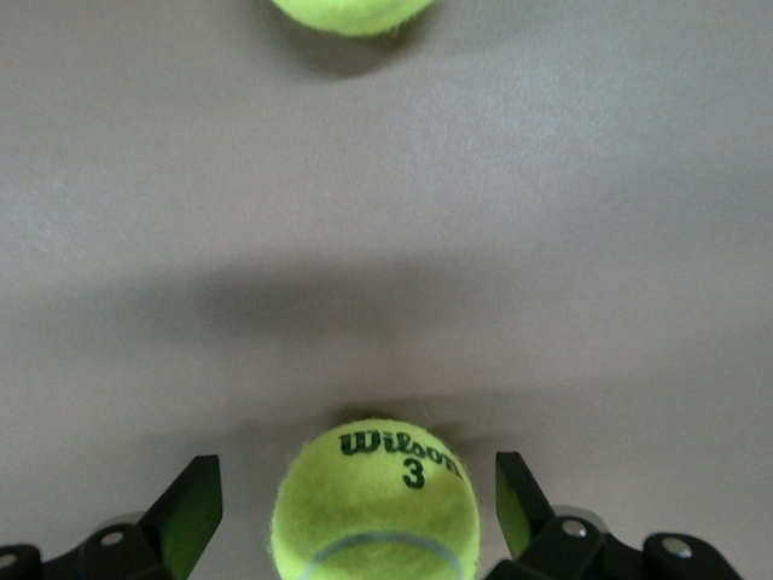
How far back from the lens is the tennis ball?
approximately 134 mm
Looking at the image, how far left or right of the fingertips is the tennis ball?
7 mm right
